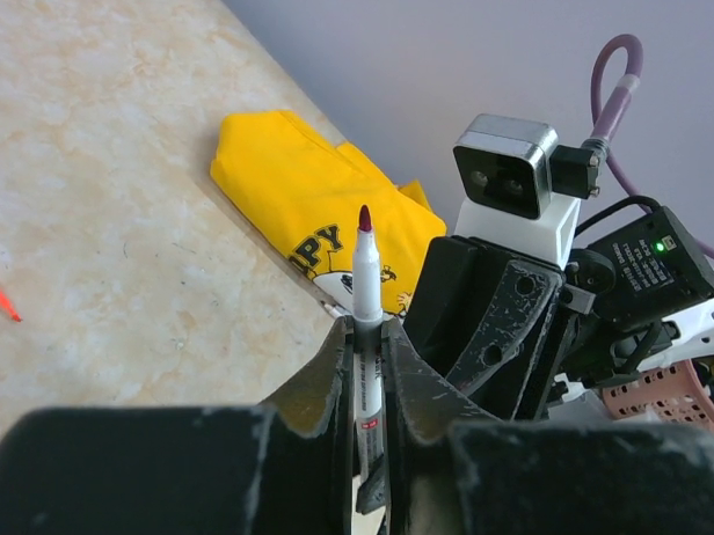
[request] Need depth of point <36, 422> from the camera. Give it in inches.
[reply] 1.4 inches.
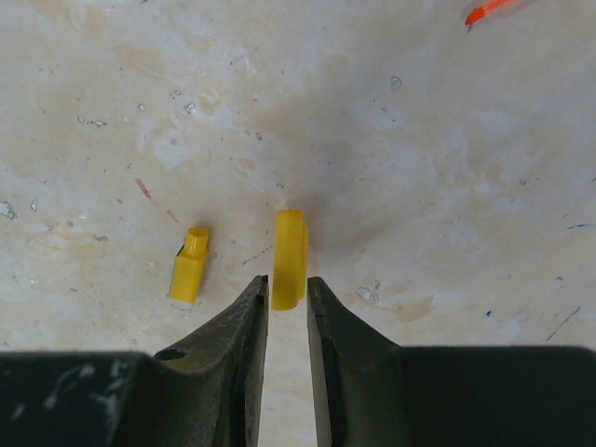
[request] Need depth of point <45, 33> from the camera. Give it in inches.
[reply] 5.1 inches.
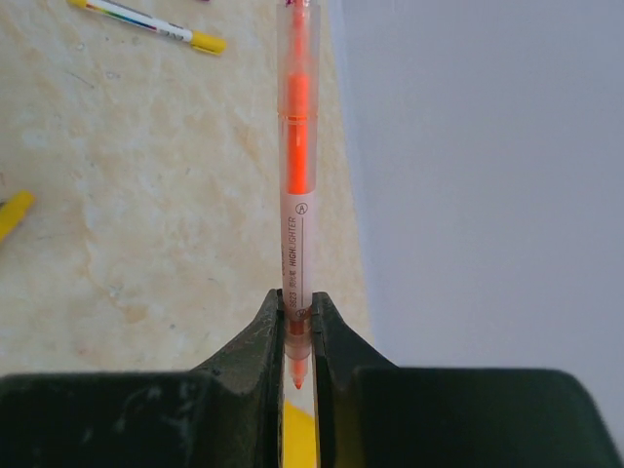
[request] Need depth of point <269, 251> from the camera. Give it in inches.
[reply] 17.2 inches.
